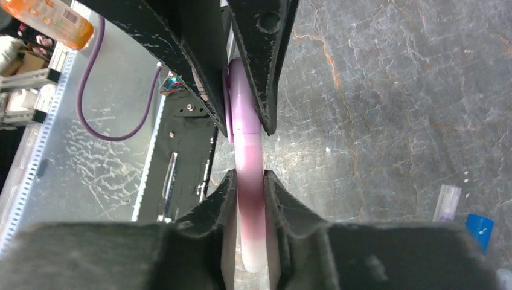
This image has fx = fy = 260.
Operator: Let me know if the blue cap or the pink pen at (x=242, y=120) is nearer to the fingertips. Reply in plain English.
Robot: The pink pen — that one's closer.
